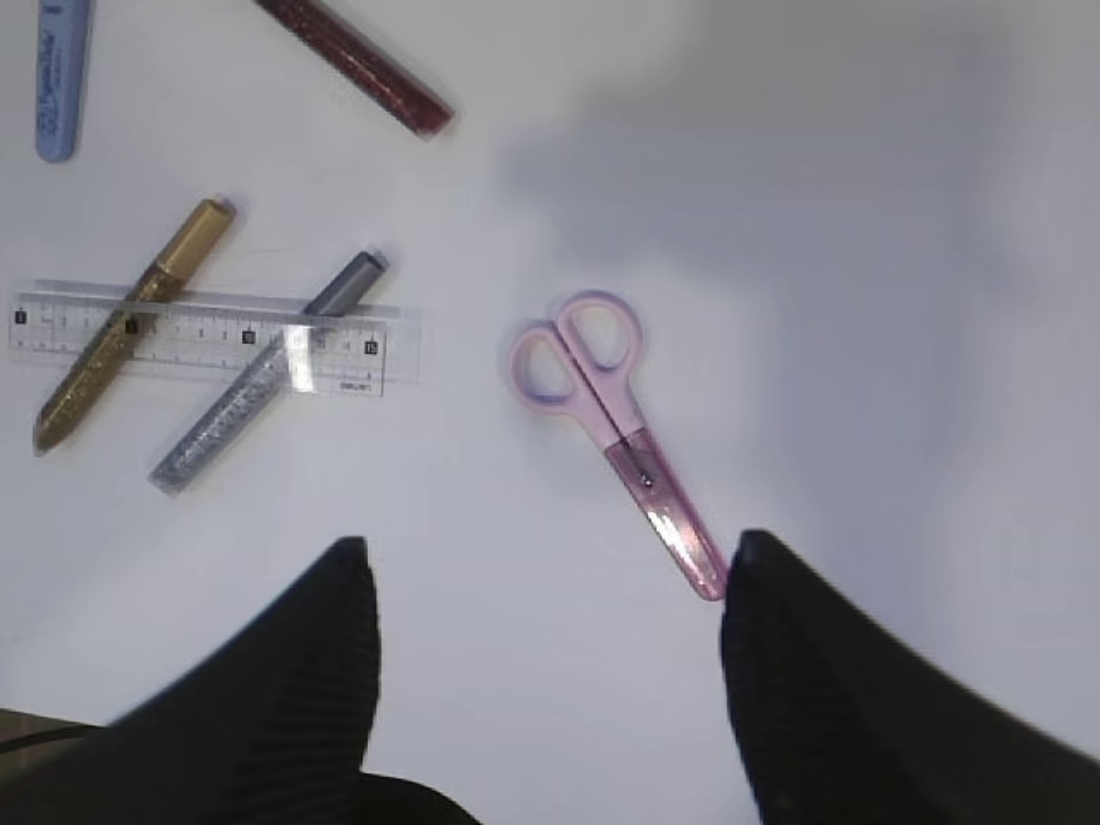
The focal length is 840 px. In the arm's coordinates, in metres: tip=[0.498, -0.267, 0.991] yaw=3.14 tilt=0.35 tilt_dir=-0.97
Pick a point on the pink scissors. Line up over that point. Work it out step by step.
Pink scissors: at (611, 413)
Spot straight below the gripper: (643, 375)
Gap right in the image ≈ -0.012 m
Gap up in the image ≈ -0.013 m
Image right, in the arm's axes = (cos(yaw), sin(yaw)) = (cos(3.14), sin(3.14)) = (-1.000, 0.002)
Image up, in the arm's axes = (-sin(yaw), cos(yaw)) = (-0.002, -1.000)
Move = gap right × image right + gap up × image up = -0.012 × (-1.000, 0.002) + (-0.013) × (-0.002, -1.000) = (0.012, 0.013) m
New position = tip + move = (0.498, -0.267) + (0.012, 0.013) = (0.510, -0.254) m
Distance to move = √(0.012² + 0.013²) = 0.018 m
Lined up to begin with (within 0.02 m)? 0.018 < 0.02, so yes
